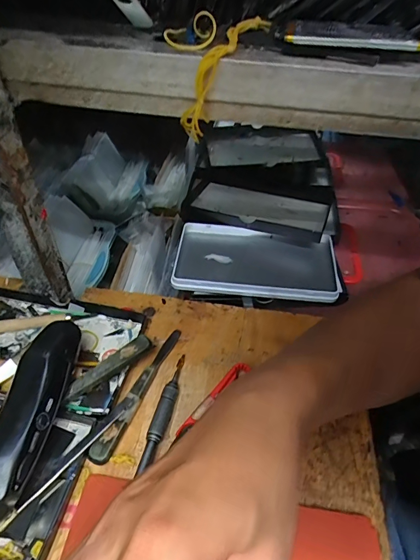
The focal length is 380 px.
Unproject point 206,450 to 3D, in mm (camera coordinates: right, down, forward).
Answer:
(-1, 78, 175)

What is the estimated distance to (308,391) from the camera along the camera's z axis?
211 millimetres

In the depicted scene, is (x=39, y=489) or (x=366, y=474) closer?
(x=39, y=489)

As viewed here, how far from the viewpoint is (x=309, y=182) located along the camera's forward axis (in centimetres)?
54.9

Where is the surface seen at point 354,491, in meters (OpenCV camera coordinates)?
(0.105, 0.155, 0.279)

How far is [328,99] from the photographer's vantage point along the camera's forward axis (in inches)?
9.42

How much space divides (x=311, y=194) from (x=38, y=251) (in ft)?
1.165

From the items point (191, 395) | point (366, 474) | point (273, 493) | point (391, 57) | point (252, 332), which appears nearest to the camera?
point (273, 493)

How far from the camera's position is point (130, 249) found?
56.3 cm

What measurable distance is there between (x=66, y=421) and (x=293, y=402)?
0.641ft

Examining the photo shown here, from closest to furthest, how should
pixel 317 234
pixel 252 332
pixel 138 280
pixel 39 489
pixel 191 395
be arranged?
pixel 39 489, pixel 191 395, pixel 252 332, pixel 317 234, pixel 138 280

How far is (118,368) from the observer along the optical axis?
315 millimetres

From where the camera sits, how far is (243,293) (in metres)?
0.410

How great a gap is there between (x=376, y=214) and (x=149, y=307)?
349 millimetres

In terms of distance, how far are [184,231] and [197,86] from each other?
9.45 inches

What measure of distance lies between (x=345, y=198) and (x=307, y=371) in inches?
15.75

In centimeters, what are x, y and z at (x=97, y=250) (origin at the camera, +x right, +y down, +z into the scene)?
(-17.6, -4.6, 59.4)

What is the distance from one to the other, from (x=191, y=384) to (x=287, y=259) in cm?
21.0

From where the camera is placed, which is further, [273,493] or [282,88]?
[282,88]

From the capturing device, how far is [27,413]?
0.266 meters

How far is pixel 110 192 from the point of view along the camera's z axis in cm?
67.0

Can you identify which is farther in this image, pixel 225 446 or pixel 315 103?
pixel 315 103

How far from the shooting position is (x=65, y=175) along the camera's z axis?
0.637m
